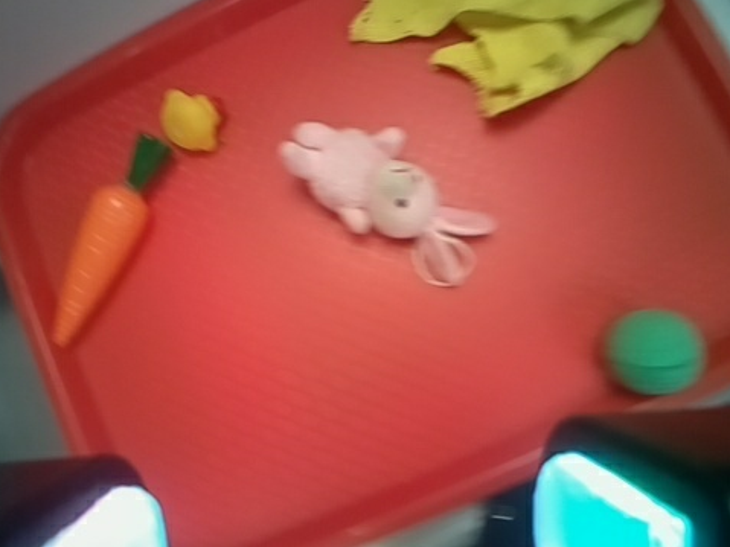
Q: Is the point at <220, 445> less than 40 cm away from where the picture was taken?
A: Yes.
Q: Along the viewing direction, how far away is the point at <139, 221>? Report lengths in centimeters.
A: 27.0 cm.
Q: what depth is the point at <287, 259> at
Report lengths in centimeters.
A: 27.3 cm.
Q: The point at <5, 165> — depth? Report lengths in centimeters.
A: 28.7 cm.
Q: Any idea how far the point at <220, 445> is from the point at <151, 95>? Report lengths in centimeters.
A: 20.7 cm.
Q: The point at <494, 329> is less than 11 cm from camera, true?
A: No.
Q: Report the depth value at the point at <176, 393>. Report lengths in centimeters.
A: 27.2 cm.
